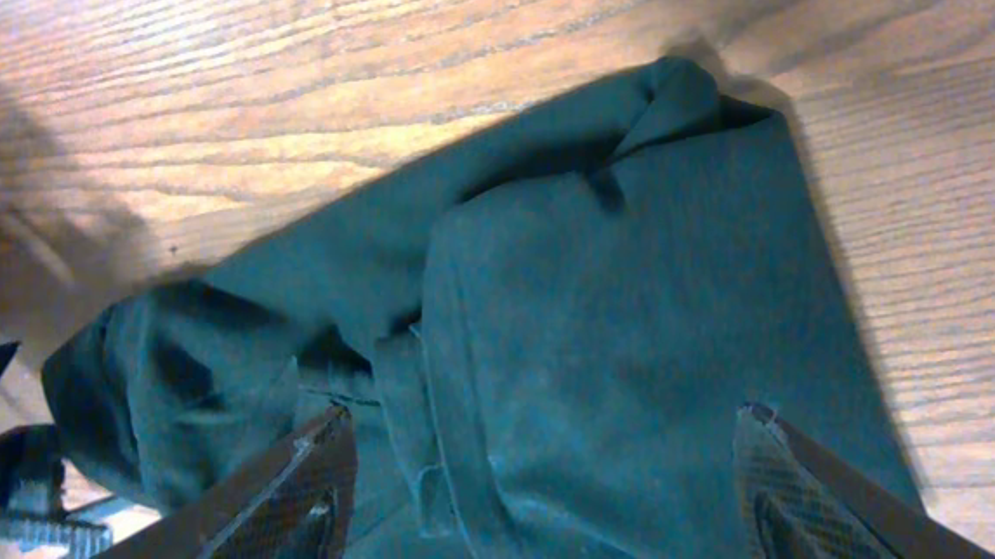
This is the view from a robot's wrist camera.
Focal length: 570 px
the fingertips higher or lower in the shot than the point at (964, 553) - higher
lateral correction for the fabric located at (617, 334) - right
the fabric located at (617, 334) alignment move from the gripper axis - right 0.03 m, then down 0.06 m
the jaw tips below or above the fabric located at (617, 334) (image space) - below
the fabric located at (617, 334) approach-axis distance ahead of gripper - 0.13 m
